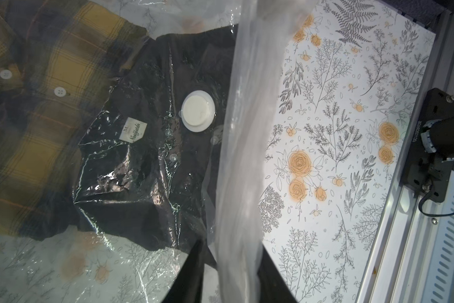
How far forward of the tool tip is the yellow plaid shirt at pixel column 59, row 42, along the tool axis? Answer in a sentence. The forward offset of the yellow plaid shirt at pixel column 59, row 42 from the gripper's fingertips along the gripper's pointing direction is 20.0 centimeters.
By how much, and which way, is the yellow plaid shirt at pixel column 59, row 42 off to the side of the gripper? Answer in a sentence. Seen from the wrist camera, the yellow plaid shirt at pixel column 59, row 42 is offset from the fingertips by 21.8 centimeters left.
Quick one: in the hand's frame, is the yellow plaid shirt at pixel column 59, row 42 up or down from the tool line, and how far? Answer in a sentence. For the arm to point straight at the yellow plaid shirt at pixel column 59, row 42, its up/down shift in the gripper frame is 10.3 centimeters up.
